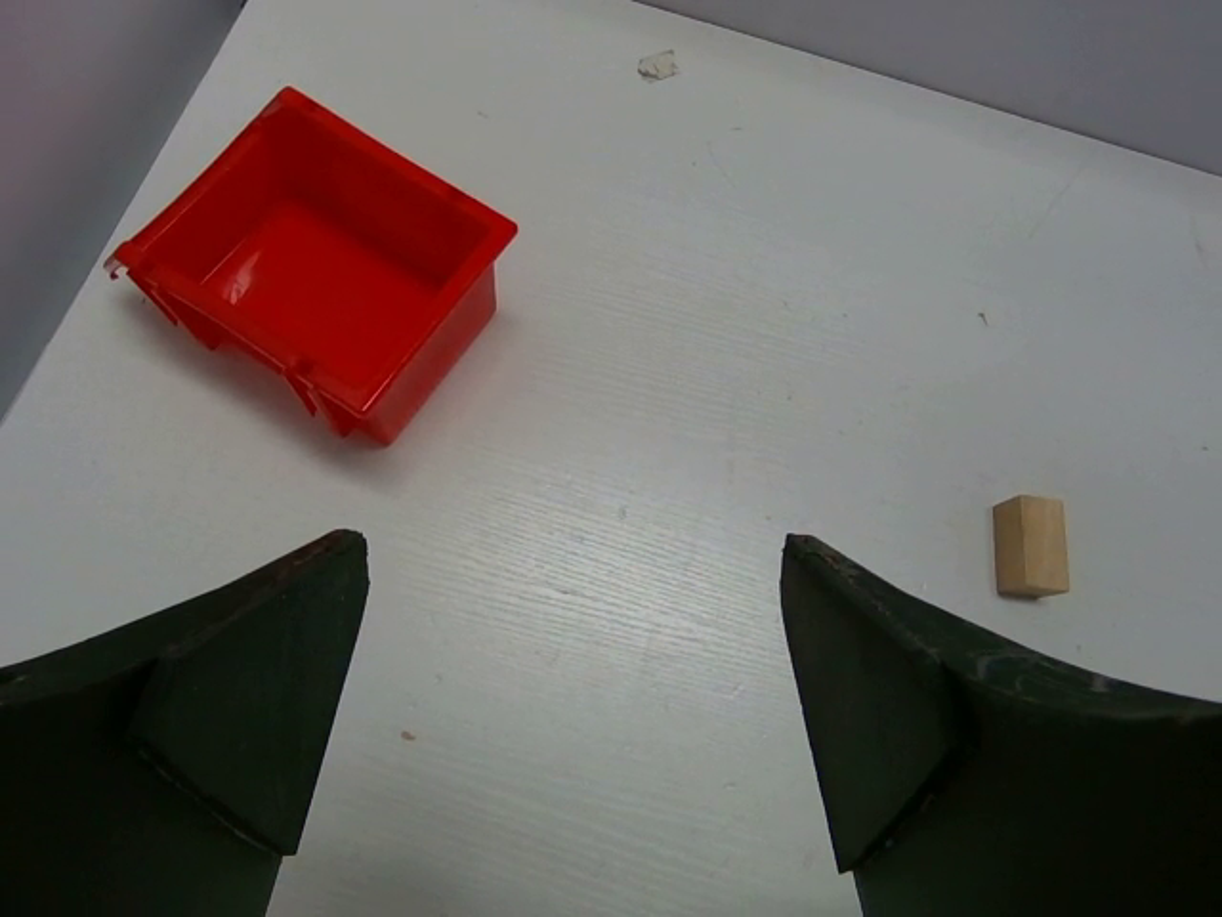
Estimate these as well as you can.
### When the red plastic bin @ (316, 253) is dragged toward the photo's centre, which side of it leads, right or left? Format: JSON
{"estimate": "right"}

### Standing equally far from each, which of the red plastic bin @ (316, 253) or the tan block @ (1028, 524) would call for the longer focal length to fill the shot? Format: JSON
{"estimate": "the tan block"}

### If someone claimed the red plastic bin @ (316, 253) is smaller than the tan block @ (1028, 524), would they be in error? Format: JSON
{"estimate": "yes"}

